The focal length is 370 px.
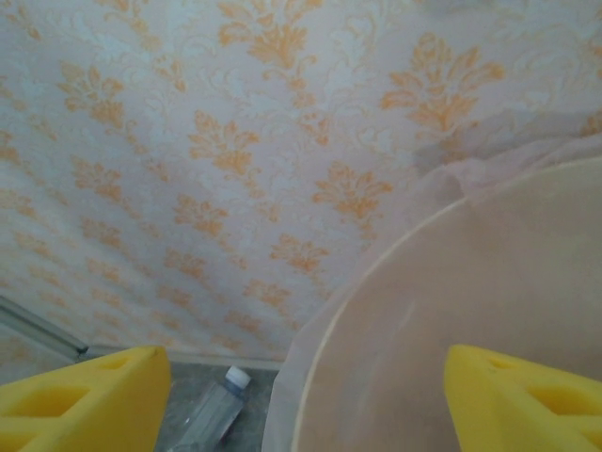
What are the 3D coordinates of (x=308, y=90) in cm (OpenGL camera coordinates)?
(0.2, 7.4, -20.7)

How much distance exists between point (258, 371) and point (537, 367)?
50.3 cm

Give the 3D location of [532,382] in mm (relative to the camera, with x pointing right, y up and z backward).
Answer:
(44, -31, -71)

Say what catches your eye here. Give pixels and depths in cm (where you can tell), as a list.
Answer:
- clear bottle (212, 410)
- patterned wall (235, 141): 24.9 cm

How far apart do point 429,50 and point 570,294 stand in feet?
0.563

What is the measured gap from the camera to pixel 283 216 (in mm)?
296

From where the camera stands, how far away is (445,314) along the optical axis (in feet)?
0.712

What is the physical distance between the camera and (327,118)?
0.715 feet

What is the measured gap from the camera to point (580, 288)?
0.727 feet

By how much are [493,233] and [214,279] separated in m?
0.293

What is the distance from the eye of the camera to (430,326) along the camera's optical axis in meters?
0.215

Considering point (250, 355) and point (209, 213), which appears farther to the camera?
point (250, 355)

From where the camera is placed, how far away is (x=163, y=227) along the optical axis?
1.157ft

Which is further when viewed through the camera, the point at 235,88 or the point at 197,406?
the point at 197,406

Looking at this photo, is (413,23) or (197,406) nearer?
(413,23)

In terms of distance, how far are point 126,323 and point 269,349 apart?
254 millimetres

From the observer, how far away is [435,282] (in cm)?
20.5

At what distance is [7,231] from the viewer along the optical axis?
44.4 cm
